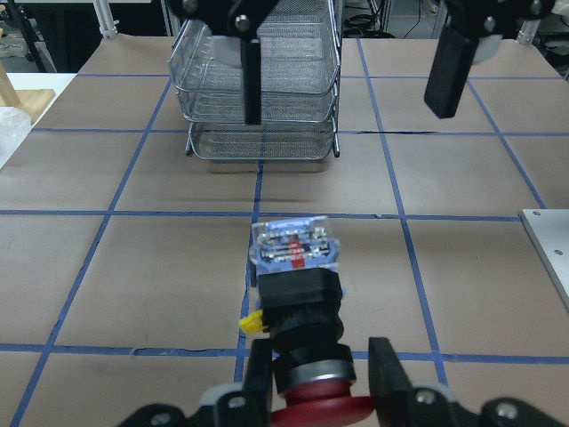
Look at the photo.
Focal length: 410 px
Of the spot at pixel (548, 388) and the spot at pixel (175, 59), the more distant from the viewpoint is the spot at pixel (175, 59).
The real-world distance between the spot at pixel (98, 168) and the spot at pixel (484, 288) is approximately 0.68 m.
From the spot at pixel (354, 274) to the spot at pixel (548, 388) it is 0.27 m.
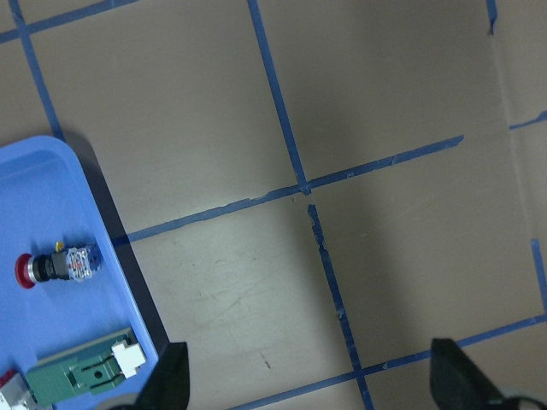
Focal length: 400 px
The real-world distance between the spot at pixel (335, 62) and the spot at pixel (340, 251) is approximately 0.21 m.
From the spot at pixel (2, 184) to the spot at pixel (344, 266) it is 0.38 m.
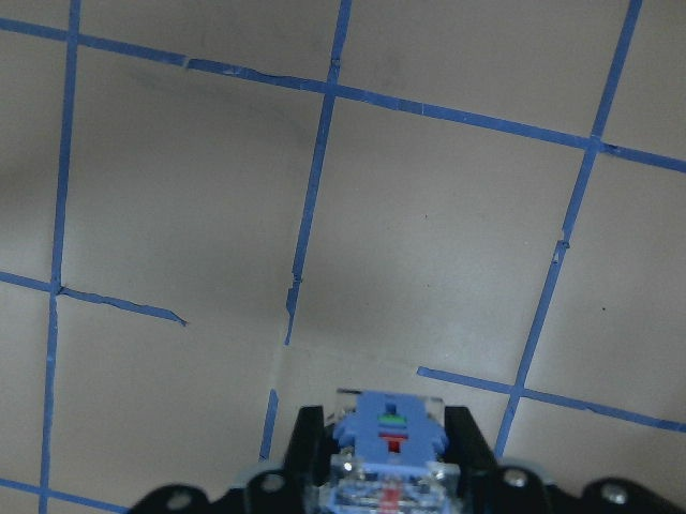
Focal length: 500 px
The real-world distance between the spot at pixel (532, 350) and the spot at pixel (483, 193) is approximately 0.16 m.
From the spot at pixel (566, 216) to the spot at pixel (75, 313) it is 0.49 m.
